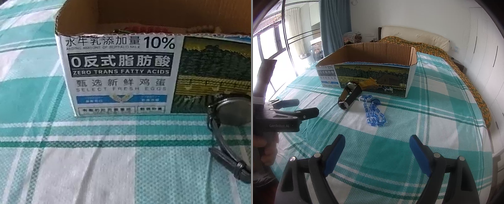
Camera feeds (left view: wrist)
What depth would a depth sensor at the camera report for pixel <134, 188> (meters)? Tell me briefly. Pixel <134, 188> sits about 0.149 m away.
Let me check the distance from the open cardboard box at <167, 70> to the black wristwatch at <240, 136>. I need it in meters. Tell me briefly. I'd say 0.089 m.
The black wristwatch at <240, 136> further away than pixel <24, 27>? No.
What's the depth of the open cardboard box at <167, 70> in this frame (meters)? Tell me briefly. Looks like 0.168 m.
